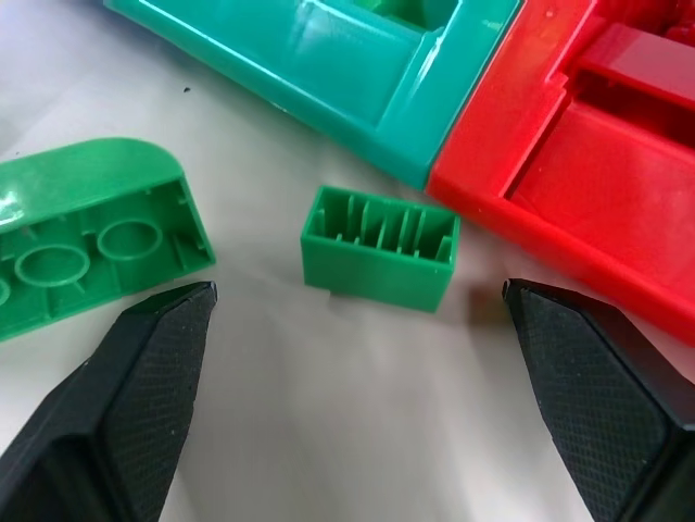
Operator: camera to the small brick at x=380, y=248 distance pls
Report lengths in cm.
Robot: 9.2 centimeters
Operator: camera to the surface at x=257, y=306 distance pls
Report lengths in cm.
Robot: 10.1 centimeters
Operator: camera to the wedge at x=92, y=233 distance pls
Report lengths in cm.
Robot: 8.8 centimeters
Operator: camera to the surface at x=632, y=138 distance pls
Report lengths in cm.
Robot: 7.3 centimeters
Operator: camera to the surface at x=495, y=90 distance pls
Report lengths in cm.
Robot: 8.0 centimeters
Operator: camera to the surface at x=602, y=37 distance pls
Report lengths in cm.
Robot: 8.1 centimeters
